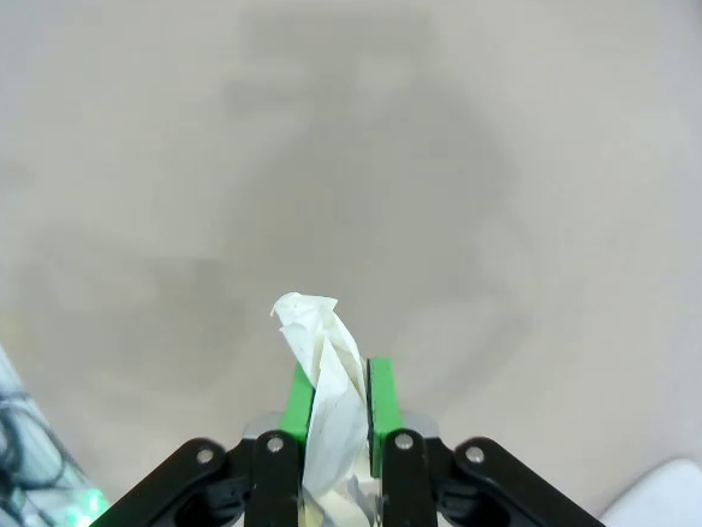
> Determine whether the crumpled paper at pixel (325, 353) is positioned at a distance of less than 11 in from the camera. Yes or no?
Yes
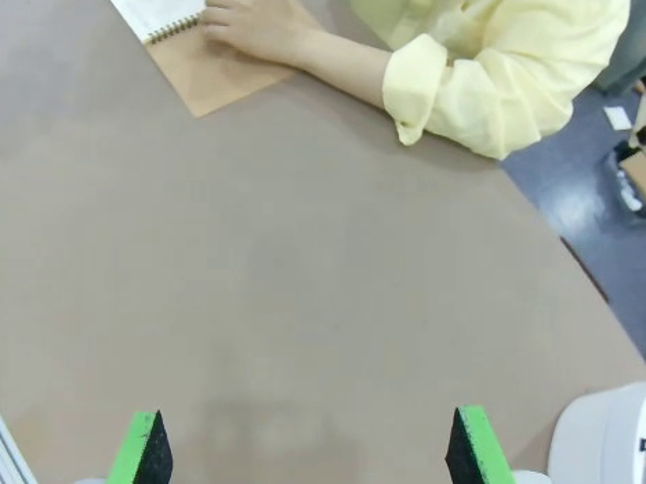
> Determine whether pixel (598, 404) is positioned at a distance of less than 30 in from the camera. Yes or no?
Yes
